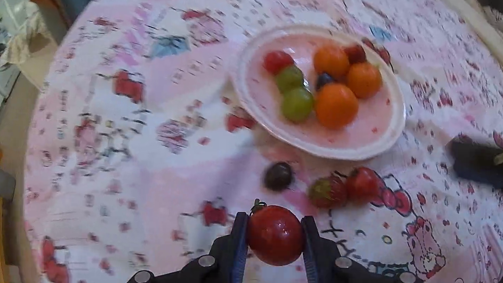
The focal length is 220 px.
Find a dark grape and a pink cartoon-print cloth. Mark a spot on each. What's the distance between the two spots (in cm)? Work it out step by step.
Dark grape: pixel (278, 175), depth ≈ 17.4 cm
Pink cartoon-print cloth: pixel (132, 152), depth ≈ 16.9 cm
Gap in the image plane ≈ 13.6 cm
Depth gap = 17.4 − 16.9 = 0.5 cm
Total distance = √(gap in the image plane² + depth gap²) = √(13.6² + 0.5²) = 13.6 cm
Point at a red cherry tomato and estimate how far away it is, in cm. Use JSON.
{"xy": [275, 235], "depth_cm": 10.1}
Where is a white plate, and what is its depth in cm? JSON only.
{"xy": [342, 152], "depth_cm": 18.1}
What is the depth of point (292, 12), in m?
0.27
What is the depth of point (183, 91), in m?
0.20
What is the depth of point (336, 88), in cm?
18.8
